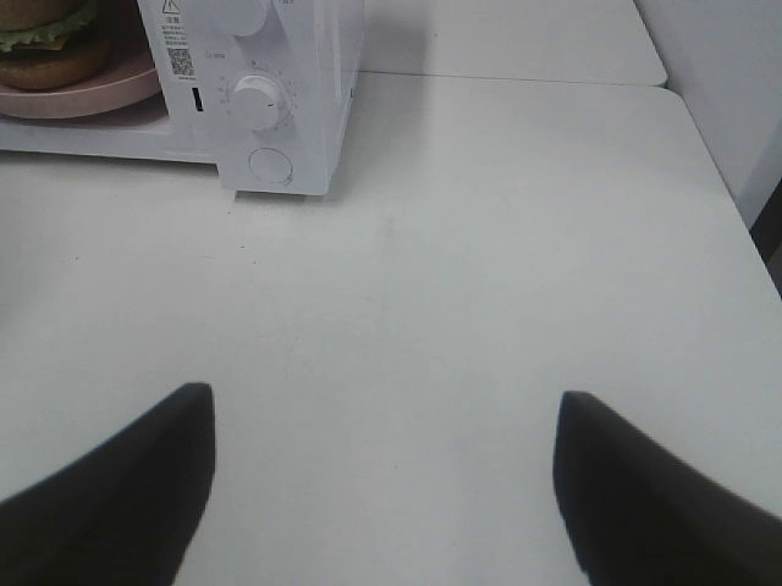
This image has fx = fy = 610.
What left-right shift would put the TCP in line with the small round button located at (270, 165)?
left: 90 millimetres
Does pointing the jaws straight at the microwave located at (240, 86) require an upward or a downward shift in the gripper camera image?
up
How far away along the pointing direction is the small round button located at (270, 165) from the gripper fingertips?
394 millimetres
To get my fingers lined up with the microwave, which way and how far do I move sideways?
left: 100 millimetres
